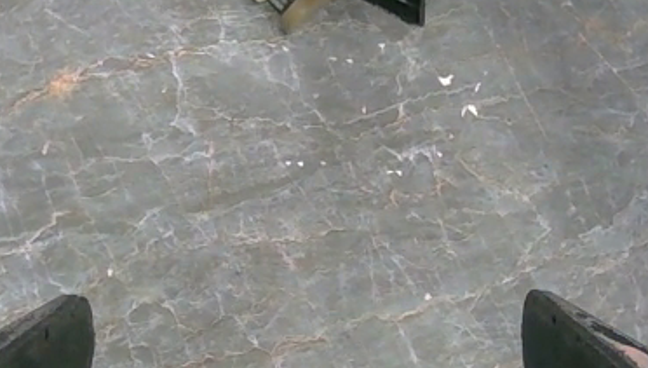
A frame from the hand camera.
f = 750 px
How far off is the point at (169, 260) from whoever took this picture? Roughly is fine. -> 38 centimeters
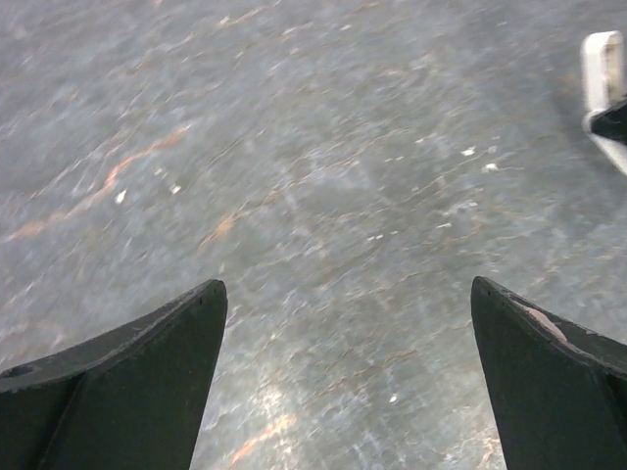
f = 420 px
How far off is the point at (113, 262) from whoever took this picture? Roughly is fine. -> 37 centimeters
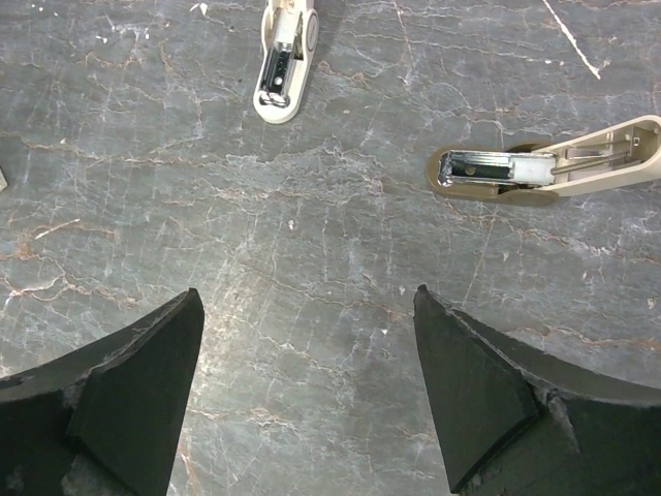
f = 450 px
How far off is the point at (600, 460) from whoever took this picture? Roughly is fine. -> 6 centimeters
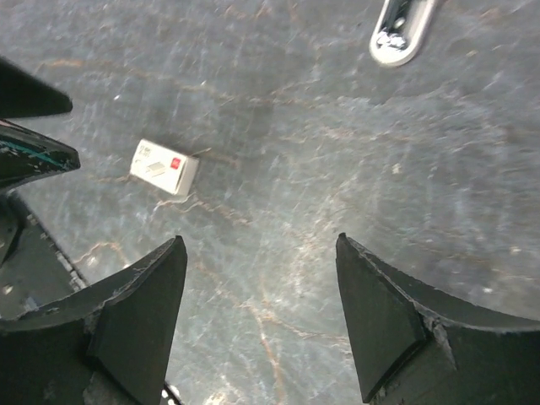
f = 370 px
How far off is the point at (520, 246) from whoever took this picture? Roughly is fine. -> 18 centimeters
